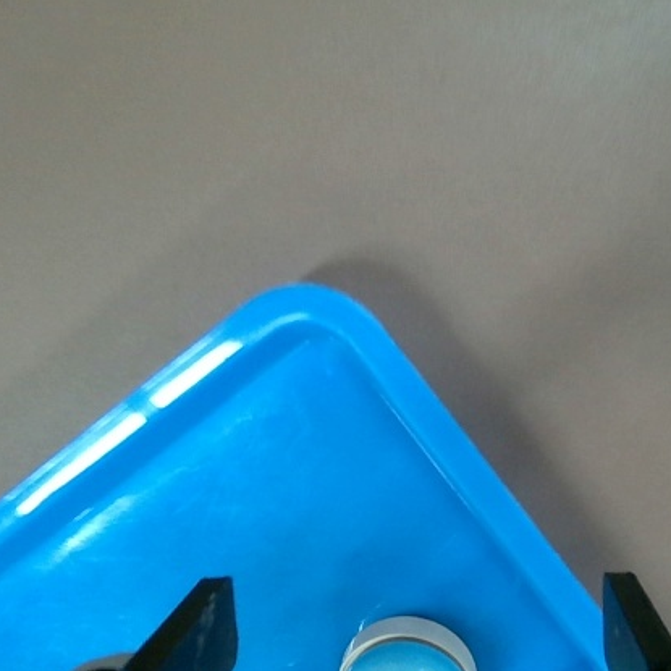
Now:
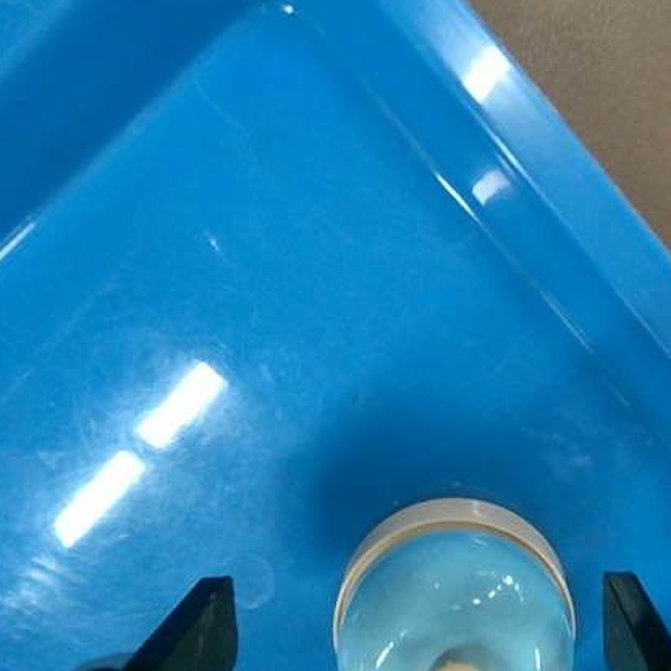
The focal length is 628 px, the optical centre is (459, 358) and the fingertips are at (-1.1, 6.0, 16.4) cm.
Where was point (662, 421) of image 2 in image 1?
[538, 589]
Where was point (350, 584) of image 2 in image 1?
[346, 664]
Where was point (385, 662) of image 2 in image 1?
out of view
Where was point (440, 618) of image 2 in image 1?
out of view
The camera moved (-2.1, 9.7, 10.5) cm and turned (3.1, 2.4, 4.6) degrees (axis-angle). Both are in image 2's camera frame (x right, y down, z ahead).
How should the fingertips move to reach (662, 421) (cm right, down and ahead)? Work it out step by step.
Same point in image 1: (538, 589)
Lens distortion: small
With the camera's turn undone = (538, 589) rotated by (-3.1, -2.4, -4.6) degrees = (533, 621)
Shift in y = 621 - 421 = 200 px
Pixels from centre = 621 - 358 = 263 px
Depth = (focal length · move down - pixels from centre · move ahead) / shift = (628 · 9.7 - 263 · 10.5) / 200 = (6091.6 - 2761.5) / 200 = 3330.1 / 200 = 16.7 cm
Right of the camera = (x - centre x) · depth / focal length = (662 - 459) · 16.7 / 628 = 5.4 cm
Down from the camera = (y - centre y) · depth / focal length = (421 - 358) · 16.7 / 628 = 1.7 cm
From the fingertips = (right, down, depth) - fingertips = (5.4, 1.7, 16.7) - (-1.1, 6.0, 16.4) = (6.5, -4.3, 0.3) cm
If I closed now, would that point be between the fingertips? no
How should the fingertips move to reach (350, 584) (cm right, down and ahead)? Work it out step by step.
Same point in image 1: (346, 664)
Lens distortion: small
With the camera's turn undone = (346, 664) rotated by (-3.1, -2.4, -4.6) degrees = (342, 719)
Shift in y = 719 - 584 = 135 px
Pixels from centre = 719 - 358 = 361 px
Depth = (focal length · move down - pixels from centre · move ahead) / shift = (628 · 9.7 - 361 · 10.5) / 135 = (6091.6 - 3790.5) / 135 = 2301.1 / 135 = 17.0 cm
Right of the camera = (x - centre x) · depth / focal length = (350 - 459) · 17.0 / 628 = -3.0 cm
Down from the camera = (y - centre y) · depth / focal length = (584 - 358) · 17.0 / 628 = 6.1 cm
From the fingertips = (right, down, depth) - fingertips = (-3.0, 6.1, 17.0) - (-1.1, 6.0, 16.4) = (-1.9, 0.1, 0.6) cm
If I closed now, would that point be between the fingertips? maybe
